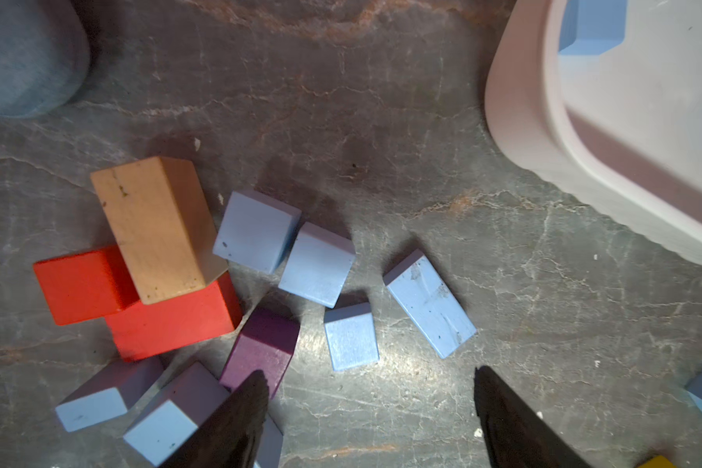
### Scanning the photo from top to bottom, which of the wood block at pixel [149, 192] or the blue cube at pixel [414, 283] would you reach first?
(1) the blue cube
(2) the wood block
2

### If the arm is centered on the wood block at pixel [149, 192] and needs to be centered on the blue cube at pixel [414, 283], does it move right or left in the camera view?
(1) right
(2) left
1

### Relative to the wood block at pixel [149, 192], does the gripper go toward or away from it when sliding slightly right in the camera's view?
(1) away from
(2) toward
1

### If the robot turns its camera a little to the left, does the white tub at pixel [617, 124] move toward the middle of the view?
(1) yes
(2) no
2

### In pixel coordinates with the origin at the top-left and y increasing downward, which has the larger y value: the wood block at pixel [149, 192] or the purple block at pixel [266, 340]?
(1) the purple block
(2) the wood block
1

